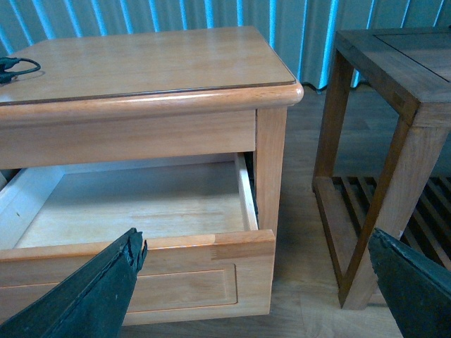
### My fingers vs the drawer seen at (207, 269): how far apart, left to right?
Left: 2.7 cm.

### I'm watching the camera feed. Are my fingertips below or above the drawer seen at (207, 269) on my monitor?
Above.

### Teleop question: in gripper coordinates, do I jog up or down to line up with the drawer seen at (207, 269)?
Down.

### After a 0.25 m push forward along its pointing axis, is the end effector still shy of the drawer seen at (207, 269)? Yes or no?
No.

